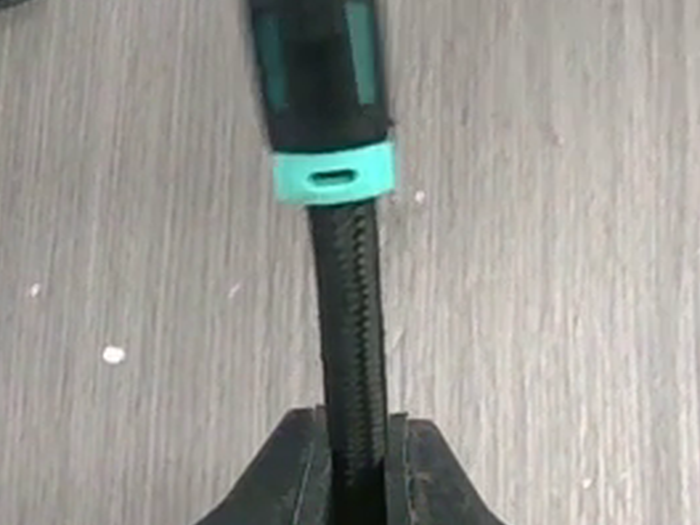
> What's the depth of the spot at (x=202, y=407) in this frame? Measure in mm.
It's roughly 317 mm from the lens.
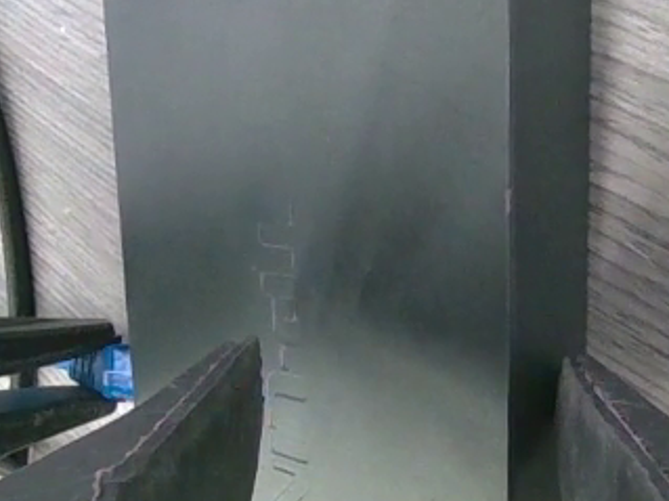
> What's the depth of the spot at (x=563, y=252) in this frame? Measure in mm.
It's roughly 145 mm from the lens.
